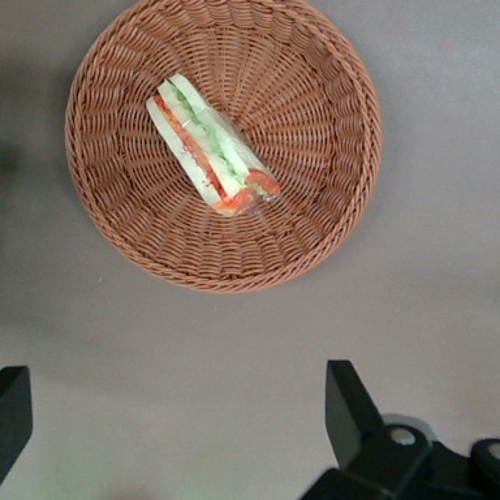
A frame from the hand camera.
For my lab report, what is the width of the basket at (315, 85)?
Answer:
It measures about 29.2 cm.
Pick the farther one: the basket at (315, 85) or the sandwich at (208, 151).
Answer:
The basket.
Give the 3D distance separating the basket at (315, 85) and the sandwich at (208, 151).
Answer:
It's about 14.0 cm.
